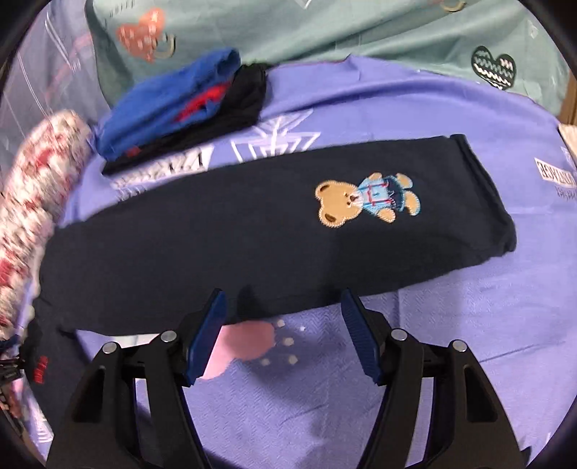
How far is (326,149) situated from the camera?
7.57 inches

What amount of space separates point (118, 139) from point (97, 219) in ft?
0.371

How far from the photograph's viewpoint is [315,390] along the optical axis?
0.346 ft

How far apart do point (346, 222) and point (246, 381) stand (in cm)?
12.7

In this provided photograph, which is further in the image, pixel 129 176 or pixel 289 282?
pixel 129 176

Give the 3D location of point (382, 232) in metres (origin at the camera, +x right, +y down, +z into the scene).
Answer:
(0.068, -0.003, 0.146)

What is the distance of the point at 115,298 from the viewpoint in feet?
0.502

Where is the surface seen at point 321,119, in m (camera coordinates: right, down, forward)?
(0.039, -0.126, 0.217)

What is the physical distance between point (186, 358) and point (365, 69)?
36.7 centimetres

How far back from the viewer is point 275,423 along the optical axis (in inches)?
3.81

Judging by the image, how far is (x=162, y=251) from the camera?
0.566 ft

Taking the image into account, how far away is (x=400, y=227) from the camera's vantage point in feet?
0.475

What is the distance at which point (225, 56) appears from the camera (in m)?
0.221

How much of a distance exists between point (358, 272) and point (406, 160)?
0.116 m

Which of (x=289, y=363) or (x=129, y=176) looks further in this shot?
(x=129, y=176)

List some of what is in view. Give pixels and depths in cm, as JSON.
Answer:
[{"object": "purple bedsheet", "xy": [459, 312], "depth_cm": 10.6}, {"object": "pants", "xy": [252, 231], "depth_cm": 16.6}]

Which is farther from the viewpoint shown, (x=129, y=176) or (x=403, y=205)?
(x=129, y=176)

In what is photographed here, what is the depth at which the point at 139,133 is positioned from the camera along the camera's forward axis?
8.68 inches
